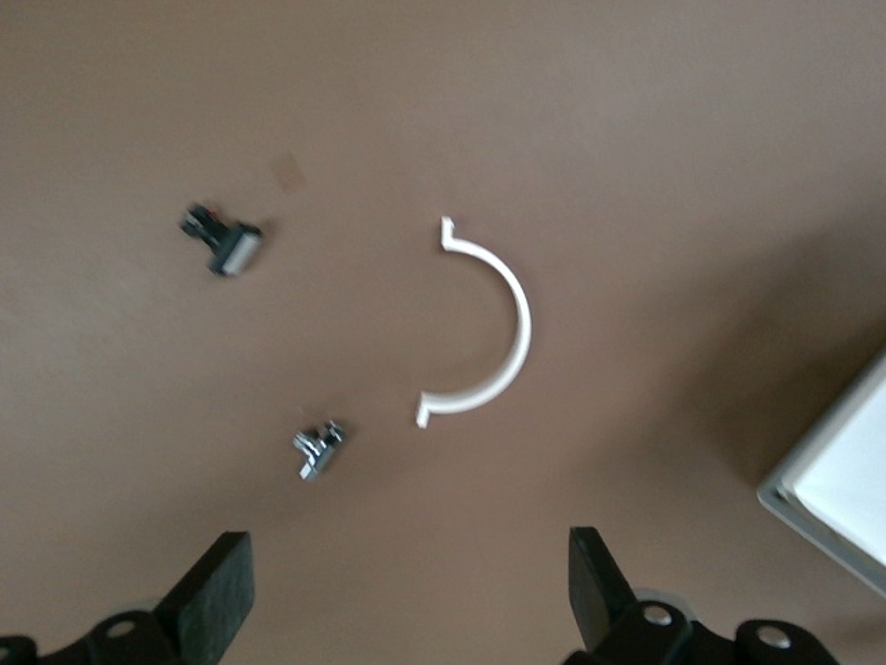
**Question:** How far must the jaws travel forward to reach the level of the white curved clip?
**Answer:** 348 mm

